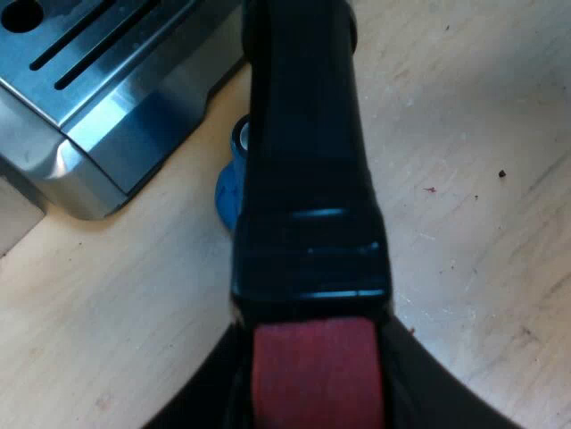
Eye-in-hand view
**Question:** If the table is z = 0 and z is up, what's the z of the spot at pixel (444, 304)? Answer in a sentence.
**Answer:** Its height is 0.0cm.

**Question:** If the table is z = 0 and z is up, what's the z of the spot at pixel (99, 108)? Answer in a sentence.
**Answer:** Its height is 5.5cm.

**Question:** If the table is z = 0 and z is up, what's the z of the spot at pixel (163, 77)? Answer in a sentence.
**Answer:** Its height is 5.1cm.

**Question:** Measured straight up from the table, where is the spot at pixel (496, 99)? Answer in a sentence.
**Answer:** Its height is 0.0cm.

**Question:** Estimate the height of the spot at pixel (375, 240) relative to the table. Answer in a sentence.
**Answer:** Its height is 17.5cm.

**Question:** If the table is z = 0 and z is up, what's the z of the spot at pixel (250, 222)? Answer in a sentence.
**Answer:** Its height is 17.5cm.

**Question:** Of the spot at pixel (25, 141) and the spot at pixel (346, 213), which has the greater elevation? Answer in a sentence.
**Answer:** It's the spot at pixel (346, 213).

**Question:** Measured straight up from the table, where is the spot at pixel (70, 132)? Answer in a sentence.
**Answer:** Its height is 5.6cm.

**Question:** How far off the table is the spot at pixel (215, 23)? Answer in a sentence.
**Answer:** It's 5.2cm up.

